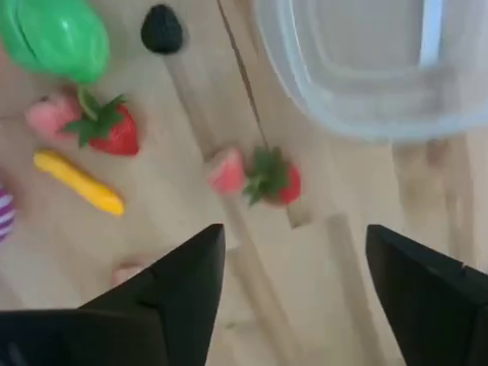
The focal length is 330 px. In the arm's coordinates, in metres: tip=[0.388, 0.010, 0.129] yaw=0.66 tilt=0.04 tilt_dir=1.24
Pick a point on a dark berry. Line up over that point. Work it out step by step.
Dark berry: at (161, 29)
Where the gripper would land: (281, 147)
Error right in the image ≈ -0.071 m
Error up in the image ≈ 0.074 m
Image right, in the arm's axes = (cos(yaw), sin(yaw)) = (cos(0.66), sin(0.66)) = (0.790, 0.613)
Image up, in the arm's axes = (-sin(yaw), cos(yaw)) = (-0.613, 0.790)
Move = error right * image right + error up * image up = -0.071 * (0.790, 0.613) + 0.074 * (-0.613, 0.790) = (-0.101, 0.015) m
Goal = tip + move = (0.388, 0.010) + (-0.101, 0.015) = (0.287, 0.025) m
Length of the move = sqrt((-0.101)^2 + 0.015^2) = 0.102 m
Lined up before the move (within 0.02 m)? 0.102 >= 0.02, so no
